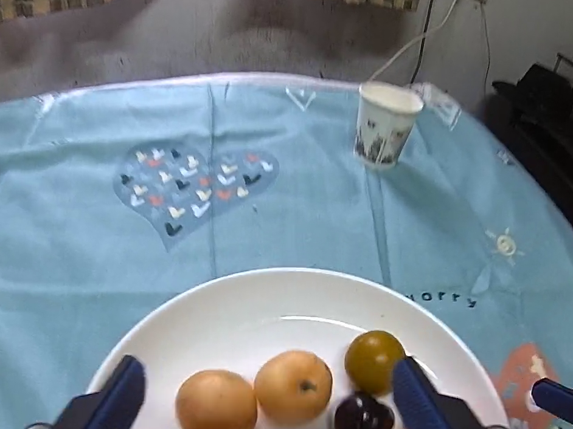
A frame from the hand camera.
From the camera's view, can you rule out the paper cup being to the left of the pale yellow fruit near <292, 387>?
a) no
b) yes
b

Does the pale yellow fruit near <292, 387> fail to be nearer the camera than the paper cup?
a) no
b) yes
a

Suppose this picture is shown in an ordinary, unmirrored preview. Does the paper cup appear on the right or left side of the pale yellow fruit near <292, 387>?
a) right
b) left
a

